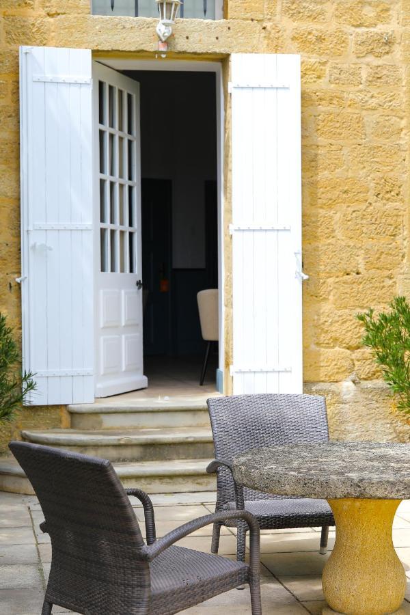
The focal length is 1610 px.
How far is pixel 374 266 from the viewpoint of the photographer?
11.0 m

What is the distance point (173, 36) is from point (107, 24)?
1.47 ft

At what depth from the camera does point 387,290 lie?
36.1 feet

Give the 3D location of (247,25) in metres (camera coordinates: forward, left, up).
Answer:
(10.66, -0.28, 1.87)

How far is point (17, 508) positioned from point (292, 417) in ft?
8.10

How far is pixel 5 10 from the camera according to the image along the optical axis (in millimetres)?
10330

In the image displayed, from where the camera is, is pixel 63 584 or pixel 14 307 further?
pixel 14 307

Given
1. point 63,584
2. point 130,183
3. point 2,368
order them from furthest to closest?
point 130,183
point 2,368
point 63,584

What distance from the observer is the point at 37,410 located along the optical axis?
10.4 m

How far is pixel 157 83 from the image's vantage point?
17.7 metres

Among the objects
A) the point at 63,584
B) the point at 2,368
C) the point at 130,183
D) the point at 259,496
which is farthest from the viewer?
the point at 130,183

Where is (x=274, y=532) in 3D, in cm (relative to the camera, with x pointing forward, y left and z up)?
(787, -34, -110)

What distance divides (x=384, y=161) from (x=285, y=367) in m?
1.62

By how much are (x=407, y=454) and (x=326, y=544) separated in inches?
62.2

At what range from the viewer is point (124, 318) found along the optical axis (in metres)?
11.3

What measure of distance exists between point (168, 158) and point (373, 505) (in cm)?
1304

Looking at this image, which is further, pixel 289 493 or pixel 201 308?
pixel 201 308

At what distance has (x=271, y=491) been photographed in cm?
490

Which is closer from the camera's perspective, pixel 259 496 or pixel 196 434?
pixel 259 496

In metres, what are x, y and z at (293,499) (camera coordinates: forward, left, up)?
(6.70, -0.37, -0.80)

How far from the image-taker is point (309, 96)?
10829mm

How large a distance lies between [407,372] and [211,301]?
2.39 m

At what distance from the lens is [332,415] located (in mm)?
10814
